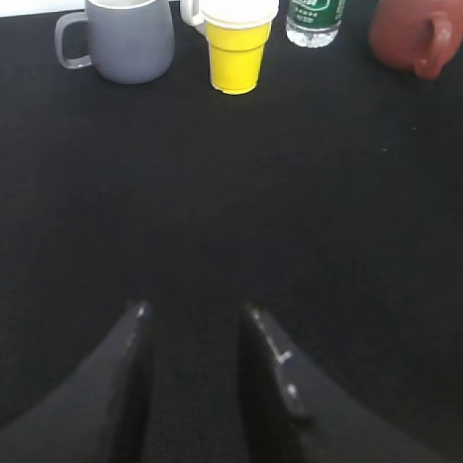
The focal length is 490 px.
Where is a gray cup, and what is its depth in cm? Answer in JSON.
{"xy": [130, 33], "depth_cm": 45.2}
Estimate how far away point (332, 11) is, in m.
0.511
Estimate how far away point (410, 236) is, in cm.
35.2
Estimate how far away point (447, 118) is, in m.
0.446
